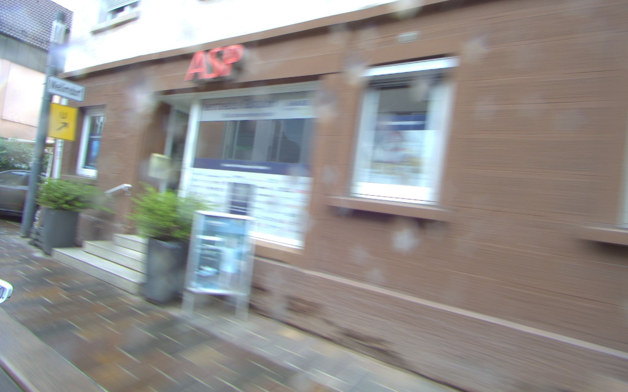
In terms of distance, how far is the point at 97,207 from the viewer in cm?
566

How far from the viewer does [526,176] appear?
2710 millimetres

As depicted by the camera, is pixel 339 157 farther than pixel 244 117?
No

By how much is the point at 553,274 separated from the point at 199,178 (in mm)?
4535

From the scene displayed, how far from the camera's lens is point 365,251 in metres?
3.38

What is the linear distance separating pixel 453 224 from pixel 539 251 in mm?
674

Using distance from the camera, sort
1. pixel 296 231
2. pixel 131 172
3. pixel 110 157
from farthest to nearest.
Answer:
pixel 110 157
pixel 131 172
pixel 296 231

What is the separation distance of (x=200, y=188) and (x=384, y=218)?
3098mm

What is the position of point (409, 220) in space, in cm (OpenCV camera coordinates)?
(92, 15, 317)

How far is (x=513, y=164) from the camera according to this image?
9.04ft

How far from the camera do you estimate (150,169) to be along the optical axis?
18.9 ft

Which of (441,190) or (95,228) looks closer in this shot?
(441,190)

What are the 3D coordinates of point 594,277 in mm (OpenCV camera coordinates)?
(2105, 529, 2433)

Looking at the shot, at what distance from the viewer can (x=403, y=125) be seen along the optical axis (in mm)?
3495

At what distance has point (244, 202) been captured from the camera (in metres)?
4.60

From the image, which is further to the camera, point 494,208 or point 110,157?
point 110,157

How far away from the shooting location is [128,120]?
5836 mm

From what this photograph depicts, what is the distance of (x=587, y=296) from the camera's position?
2.44 m

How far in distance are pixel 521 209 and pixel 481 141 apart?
659 mm

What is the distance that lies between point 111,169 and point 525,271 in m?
6.60

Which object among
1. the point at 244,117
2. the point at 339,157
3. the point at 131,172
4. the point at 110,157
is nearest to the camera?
the point at 339,157

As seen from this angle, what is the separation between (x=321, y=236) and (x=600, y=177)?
2495mm

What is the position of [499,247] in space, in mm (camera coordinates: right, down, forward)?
(1580, 355, 2765)
